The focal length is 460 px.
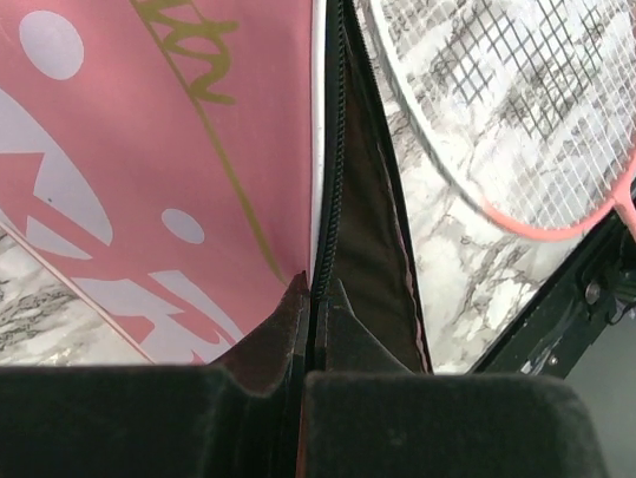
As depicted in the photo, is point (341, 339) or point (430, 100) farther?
point (430, 100)

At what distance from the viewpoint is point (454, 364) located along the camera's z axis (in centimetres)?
44.6

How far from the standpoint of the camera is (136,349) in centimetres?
28.3

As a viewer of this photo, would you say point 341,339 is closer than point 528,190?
Yes

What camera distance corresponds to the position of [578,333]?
553 millimetres

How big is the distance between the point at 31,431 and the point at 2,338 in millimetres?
267

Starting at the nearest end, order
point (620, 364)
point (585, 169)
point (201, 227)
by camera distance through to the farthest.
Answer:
point (201, 227)
point (585, 169)
point (620, 364)

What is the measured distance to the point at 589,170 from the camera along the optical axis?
0.509 m

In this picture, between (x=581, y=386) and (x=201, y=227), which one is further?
(x=581, y=386)

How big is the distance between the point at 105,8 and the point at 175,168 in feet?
0.213

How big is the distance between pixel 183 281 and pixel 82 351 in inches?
4.08

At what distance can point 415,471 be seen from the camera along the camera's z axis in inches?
1.17

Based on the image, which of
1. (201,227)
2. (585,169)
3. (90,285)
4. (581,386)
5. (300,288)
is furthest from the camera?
(581,386)

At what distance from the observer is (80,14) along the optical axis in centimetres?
18.1

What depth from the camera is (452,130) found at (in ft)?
1.280

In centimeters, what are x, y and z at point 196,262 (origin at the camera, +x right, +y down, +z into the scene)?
(-5.2, 1.0, 20.3)

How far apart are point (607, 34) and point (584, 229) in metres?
0.216

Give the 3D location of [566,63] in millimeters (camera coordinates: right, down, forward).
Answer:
(255, -180, 454)

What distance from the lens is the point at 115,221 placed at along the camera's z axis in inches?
8.46

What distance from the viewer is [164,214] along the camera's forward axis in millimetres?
197

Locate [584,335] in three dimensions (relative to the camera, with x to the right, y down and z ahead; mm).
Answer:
(333, 121, 560)

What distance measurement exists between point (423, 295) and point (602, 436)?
448 millimetres
